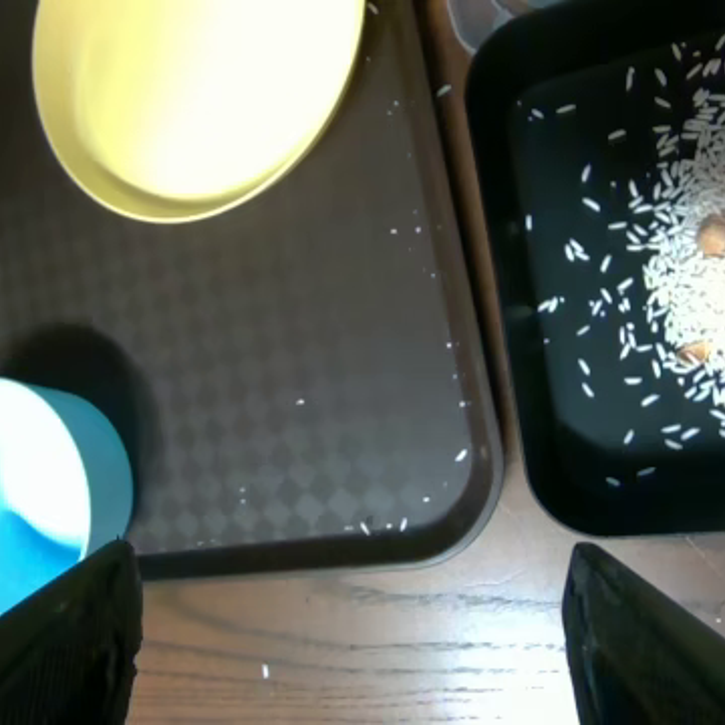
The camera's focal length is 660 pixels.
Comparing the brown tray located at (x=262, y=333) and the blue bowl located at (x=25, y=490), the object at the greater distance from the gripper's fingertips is the blue bowl.
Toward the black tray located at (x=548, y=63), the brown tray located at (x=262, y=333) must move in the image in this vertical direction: up.
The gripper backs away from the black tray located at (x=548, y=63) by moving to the left.
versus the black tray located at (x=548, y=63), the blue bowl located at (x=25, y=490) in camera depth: farther
